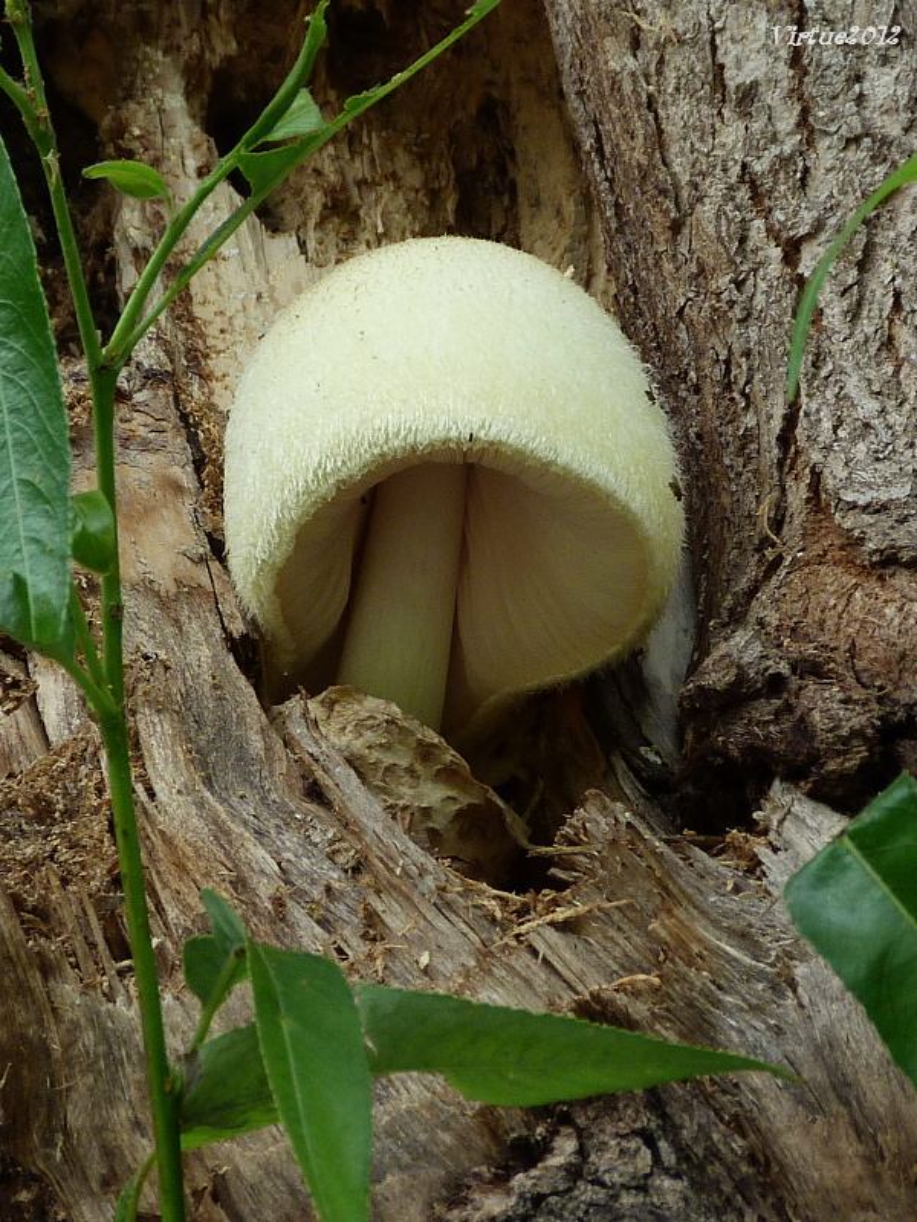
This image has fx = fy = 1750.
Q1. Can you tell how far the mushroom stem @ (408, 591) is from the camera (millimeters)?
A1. I'd estimate 448 mm.

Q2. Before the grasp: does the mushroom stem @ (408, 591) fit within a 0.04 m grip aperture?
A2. yes

